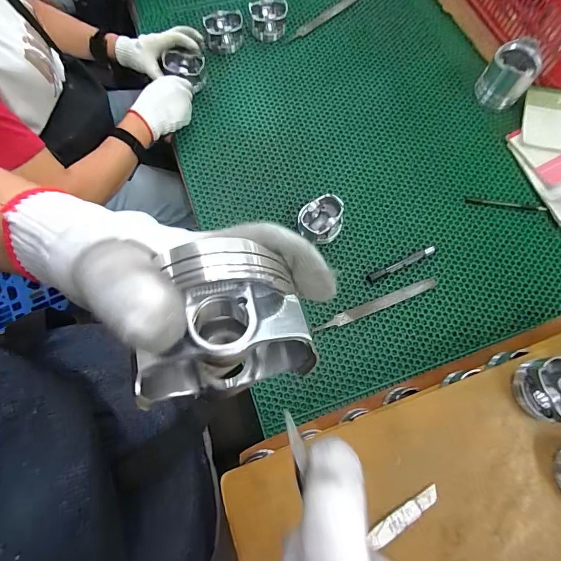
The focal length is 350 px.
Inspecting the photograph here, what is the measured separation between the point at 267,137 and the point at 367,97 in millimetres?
247

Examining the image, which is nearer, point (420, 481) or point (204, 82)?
point (420, 481)

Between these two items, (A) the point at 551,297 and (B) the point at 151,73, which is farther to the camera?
(B) the point at 151,73

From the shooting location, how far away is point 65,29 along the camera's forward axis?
2.283ft

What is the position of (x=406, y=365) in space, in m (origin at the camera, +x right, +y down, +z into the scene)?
(0.213, 0.143, 0.583)

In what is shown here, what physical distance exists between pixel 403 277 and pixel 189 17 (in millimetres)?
761

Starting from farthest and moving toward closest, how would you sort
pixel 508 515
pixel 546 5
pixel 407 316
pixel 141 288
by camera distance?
pixel 546 5 > pixel 407 316 > pixel 508 515 > pixel 141 288

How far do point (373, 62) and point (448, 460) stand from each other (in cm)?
79.4

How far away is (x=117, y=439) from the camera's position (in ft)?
0.91

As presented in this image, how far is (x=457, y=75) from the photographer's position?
2.475 feet

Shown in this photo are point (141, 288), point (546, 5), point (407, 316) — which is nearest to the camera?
point (141, 288)

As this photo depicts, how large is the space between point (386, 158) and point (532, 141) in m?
0.29

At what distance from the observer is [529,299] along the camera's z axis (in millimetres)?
618

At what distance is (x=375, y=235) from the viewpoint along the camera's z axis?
2.145ft

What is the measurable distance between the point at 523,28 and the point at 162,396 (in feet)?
3.29

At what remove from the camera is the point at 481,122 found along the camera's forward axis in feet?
2.39

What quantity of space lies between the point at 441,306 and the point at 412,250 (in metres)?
0.11

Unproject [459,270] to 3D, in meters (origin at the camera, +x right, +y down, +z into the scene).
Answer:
(0.328, -0.019, 0.633)

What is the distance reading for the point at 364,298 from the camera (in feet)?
2.02

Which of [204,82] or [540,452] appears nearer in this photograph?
[540,452]

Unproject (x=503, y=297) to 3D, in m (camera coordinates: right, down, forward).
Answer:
(0.400, 0.031, 0.621)

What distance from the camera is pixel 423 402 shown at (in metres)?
0.47

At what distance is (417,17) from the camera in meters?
0.80
